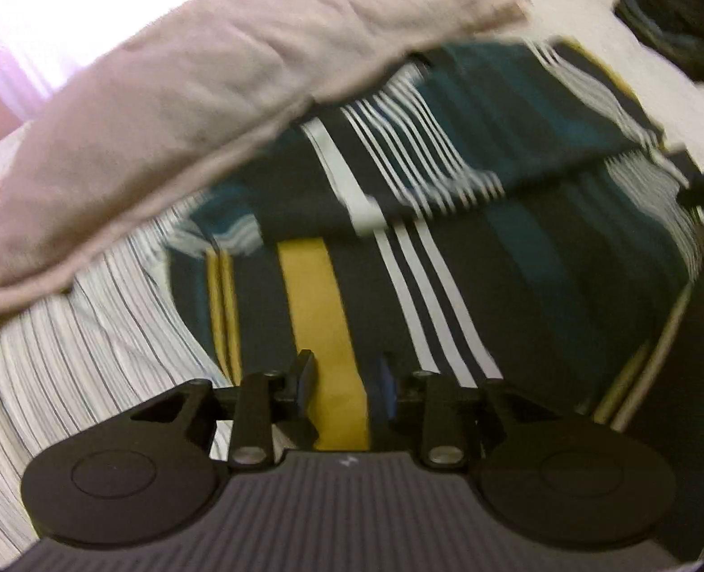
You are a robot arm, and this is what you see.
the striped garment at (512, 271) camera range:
16.4 centimeters
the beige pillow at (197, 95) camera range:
19.9 centimeters
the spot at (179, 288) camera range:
17.1 centimeters
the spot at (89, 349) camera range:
15.7 centimeters
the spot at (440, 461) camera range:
6.0 centimeters
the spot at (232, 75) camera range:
20.9 centimeters
